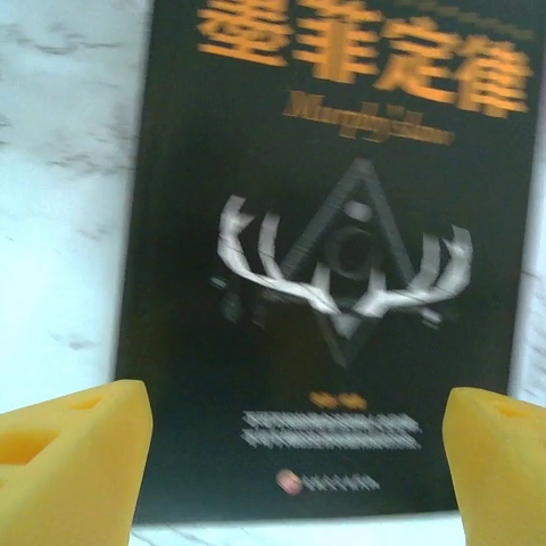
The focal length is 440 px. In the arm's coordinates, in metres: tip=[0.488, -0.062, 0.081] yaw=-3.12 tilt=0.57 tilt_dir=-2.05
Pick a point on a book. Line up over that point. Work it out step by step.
Book: at (334, 162)
Where the gripper would land: (253, 362)
Offset right in the image ≈ 0.026 m
Offset up in the image ≈ 0.065 m
Image right, in the arm's axes = (cos(yaw), sin(yaw)) = (cos(-3.12), sin(-3.12)) = (-1.000, -0.022)
Image up, in the arm's axes = (-sin(yaw), cos(yaw)) = (0.022, -1.000)
Move = offset right × image right + offset up × image up = 0.026 × (-1.000, -0.022) + 0.065 × (0.022, -1.000) = (-0.025, -0.066) m
Goal = tip + move = (0.488, -0.062) + (-0.025, -0.066) = (0.463, -0.128) m
Length of the move = √((-0.025)² + (-0.066)²) = 0.071 m
Already lined up (within 0.02 m)? 0.071 ≥ 0.02, so no
